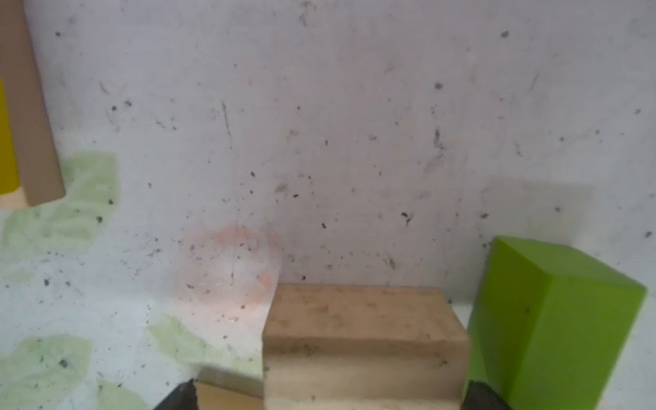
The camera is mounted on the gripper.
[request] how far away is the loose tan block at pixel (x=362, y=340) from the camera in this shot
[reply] Around 3.7 inches.
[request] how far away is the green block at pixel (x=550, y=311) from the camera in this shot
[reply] Around 3.5 inches.
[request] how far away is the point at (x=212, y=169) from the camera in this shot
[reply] Around 4.3 inches.
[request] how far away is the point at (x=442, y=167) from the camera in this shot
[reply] Around 4.2 inches.
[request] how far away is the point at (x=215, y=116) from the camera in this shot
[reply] Around 4.1 inches.
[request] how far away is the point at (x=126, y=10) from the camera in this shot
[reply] Around 3.9 inches.
